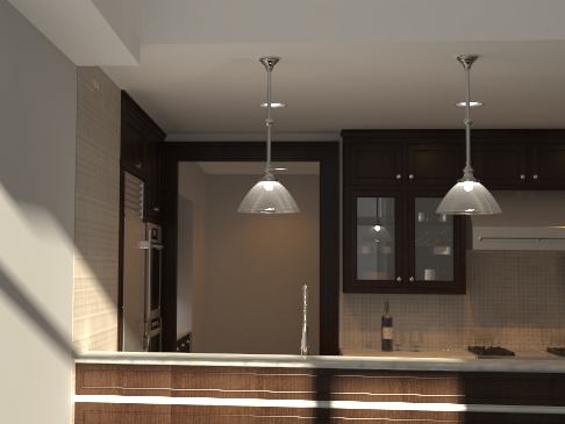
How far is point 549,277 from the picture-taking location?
322 inches

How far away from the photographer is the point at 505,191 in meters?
7.90

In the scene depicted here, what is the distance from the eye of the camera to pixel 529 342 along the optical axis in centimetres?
815

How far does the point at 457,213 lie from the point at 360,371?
1.02 m

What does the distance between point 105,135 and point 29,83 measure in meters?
1.64

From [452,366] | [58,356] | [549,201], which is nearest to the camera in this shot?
[58,356]

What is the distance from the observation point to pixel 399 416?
485 cm

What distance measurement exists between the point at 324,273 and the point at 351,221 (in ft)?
1.75

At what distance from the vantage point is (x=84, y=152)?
5.04m

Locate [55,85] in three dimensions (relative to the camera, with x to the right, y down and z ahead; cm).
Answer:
(-99, -55, 441)

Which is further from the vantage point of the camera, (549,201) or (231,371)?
(549,201)

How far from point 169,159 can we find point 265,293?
3.79 m

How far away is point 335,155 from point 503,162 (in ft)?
4.21

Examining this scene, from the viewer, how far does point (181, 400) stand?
485 centimetres

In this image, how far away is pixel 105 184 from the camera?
18.5 ft

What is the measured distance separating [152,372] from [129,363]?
0.12m

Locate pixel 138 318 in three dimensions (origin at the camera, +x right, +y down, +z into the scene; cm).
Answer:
(-97, 72, 690)

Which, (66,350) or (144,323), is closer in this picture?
(66,350)

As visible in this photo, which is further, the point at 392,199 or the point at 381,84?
the point at 392,199

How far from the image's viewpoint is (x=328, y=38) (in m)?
4.87

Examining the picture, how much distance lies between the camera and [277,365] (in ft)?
15.9

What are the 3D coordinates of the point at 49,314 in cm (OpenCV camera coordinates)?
(-100, 44, 434)

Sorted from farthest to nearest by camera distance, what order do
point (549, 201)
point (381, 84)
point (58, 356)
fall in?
1. point (549, 201)
2. point (381, 84)
3. point (58, 356)
